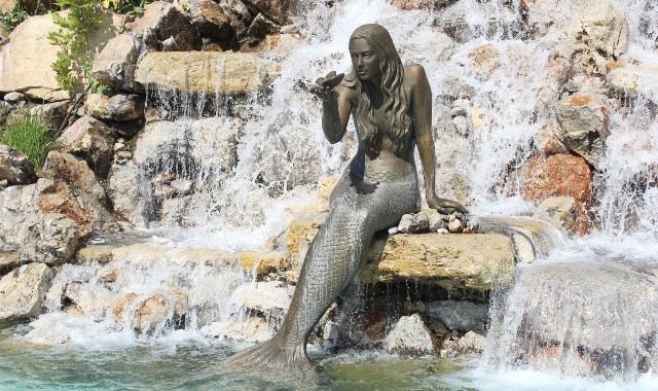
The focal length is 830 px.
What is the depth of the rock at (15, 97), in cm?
989.8
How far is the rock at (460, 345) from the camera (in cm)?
540.2
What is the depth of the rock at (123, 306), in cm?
621.1
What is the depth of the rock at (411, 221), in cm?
541.4
